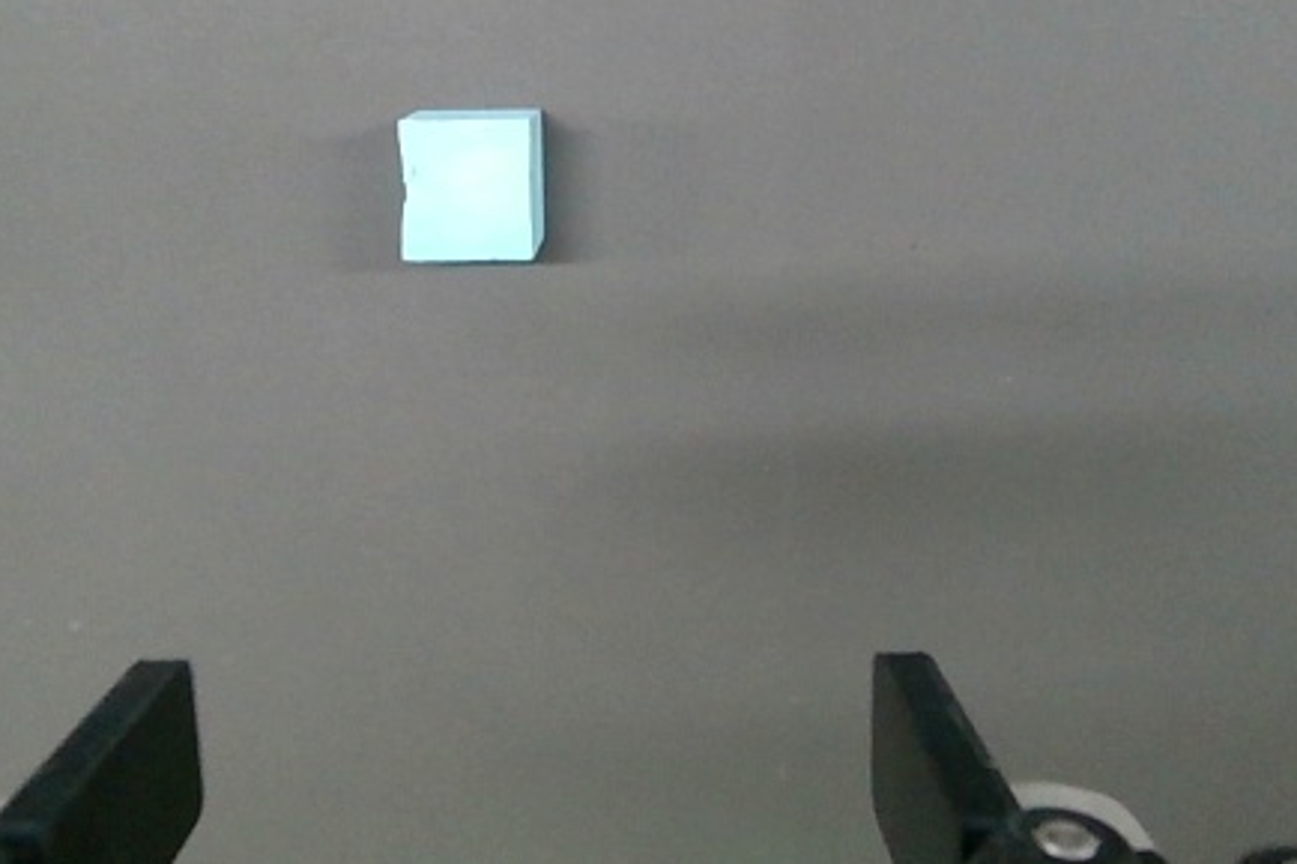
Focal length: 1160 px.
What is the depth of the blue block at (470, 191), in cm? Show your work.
Real size ≈ 6.4 cm
Edges: (470, 112), (470, 261)
Size in the image = 261 − 112 = 149 px
Distance = focal length × real size ÷ size in the image = 1160 × 6.4 ÷ 149 = 49.8 cm
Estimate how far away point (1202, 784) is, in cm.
62.9
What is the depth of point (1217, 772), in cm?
62.7
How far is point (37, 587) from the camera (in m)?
0.608
